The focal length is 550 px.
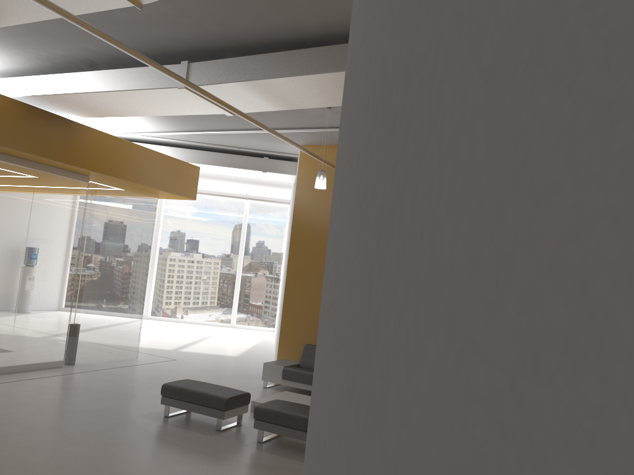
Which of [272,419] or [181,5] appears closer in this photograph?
[181,5]

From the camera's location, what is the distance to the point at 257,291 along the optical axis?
18.5 m

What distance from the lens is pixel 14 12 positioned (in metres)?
5.11

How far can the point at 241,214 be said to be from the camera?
1862 cm

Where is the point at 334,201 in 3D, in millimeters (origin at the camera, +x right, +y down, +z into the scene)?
(75, -158, 2433)

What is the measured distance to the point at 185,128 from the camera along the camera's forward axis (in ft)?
34.2

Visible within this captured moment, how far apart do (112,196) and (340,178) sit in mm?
8668

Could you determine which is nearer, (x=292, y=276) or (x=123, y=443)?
(x=123, y=443)

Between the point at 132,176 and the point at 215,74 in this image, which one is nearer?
the point at 215,74

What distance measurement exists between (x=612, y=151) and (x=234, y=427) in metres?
7.00

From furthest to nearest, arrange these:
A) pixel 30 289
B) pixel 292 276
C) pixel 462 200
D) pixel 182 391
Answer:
pixel 292 276 → pixel 30 289 → pixel 182 391 → pixel 462 200

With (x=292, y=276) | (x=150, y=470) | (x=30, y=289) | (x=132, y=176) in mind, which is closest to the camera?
(x=150, y=470)

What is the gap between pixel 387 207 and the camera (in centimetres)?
119

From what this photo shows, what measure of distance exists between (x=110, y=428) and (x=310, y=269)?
494cm

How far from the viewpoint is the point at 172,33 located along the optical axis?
6.16 meters

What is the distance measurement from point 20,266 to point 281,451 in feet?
17.0

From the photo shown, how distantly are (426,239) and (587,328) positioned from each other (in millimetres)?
455

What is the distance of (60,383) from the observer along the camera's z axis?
8.14 meters

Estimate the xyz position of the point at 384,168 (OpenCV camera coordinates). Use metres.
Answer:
(0.16, -0.16, 1.27)

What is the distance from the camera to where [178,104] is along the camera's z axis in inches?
283

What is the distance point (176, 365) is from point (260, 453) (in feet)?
16.5

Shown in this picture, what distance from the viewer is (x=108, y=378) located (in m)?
8.77

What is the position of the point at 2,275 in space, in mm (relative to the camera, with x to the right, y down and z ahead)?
(-4702, 570, 8217)
